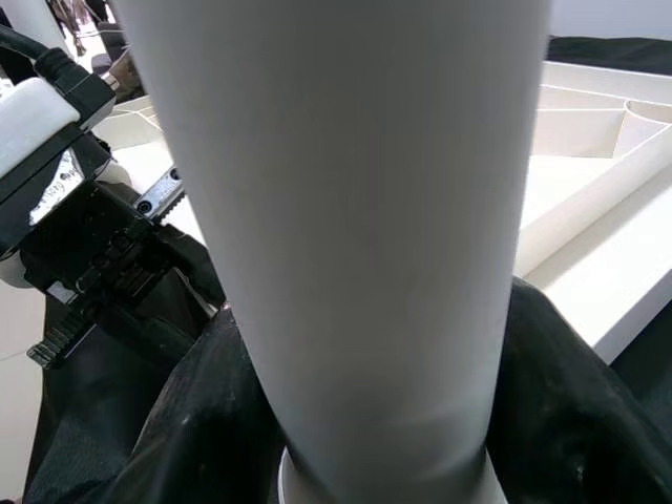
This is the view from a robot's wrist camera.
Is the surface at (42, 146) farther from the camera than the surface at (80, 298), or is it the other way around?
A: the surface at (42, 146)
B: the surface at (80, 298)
B
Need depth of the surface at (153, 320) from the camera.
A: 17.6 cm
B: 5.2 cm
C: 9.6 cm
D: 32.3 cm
A
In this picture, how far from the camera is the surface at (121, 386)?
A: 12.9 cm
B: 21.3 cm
B
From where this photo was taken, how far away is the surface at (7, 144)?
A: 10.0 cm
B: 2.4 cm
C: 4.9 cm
A
